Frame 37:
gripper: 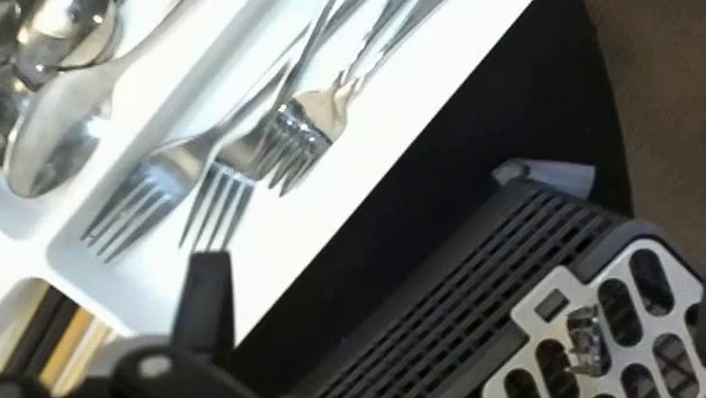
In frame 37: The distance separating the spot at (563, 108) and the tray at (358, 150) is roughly 4.4 inches.
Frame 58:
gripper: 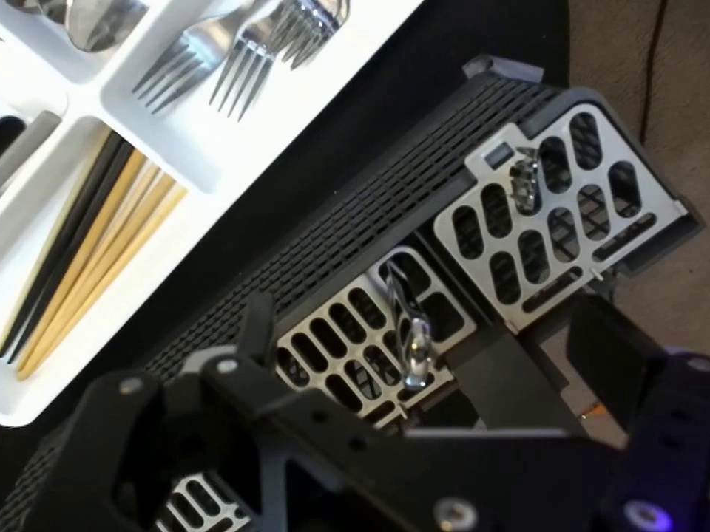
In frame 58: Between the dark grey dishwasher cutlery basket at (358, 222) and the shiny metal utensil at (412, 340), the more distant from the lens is the dark grey dishwasher cutlery basket.
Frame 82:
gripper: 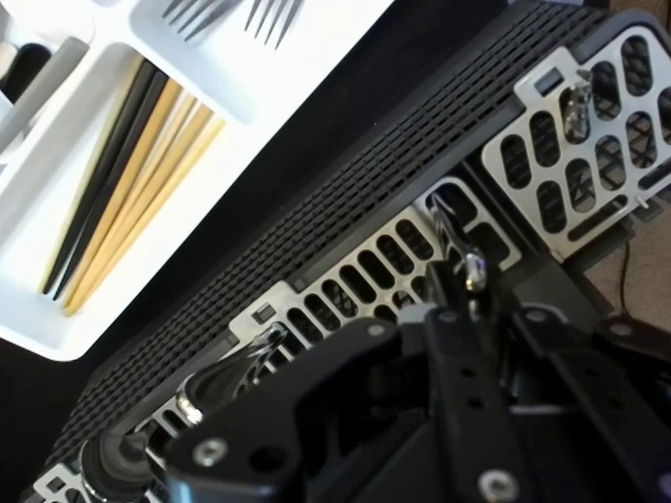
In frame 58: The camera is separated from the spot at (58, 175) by 13.1 inches.
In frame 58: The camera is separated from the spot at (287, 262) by 13.5 inches.
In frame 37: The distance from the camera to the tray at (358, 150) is 16.4 inches.
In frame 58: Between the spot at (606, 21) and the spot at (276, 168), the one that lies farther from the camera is the spot at (606, 21).
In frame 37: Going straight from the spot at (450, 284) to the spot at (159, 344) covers 11.7 inches.
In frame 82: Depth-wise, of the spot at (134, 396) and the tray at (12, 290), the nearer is the spot at (134, 396).
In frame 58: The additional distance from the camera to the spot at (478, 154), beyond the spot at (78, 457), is 6.4 inches.
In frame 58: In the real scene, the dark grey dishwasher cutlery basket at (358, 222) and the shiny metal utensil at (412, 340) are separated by 3.3 inches, point to point.
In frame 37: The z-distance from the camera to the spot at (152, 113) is 14.9 inches.
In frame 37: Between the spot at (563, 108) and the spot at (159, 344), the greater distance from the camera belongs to the spot at (563, 108).
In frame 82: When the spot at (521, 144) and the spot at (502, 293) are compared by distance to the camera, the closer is the spot at (502, 293).
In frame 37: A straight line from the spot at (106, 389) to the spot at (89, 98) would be 11.8 inches long.
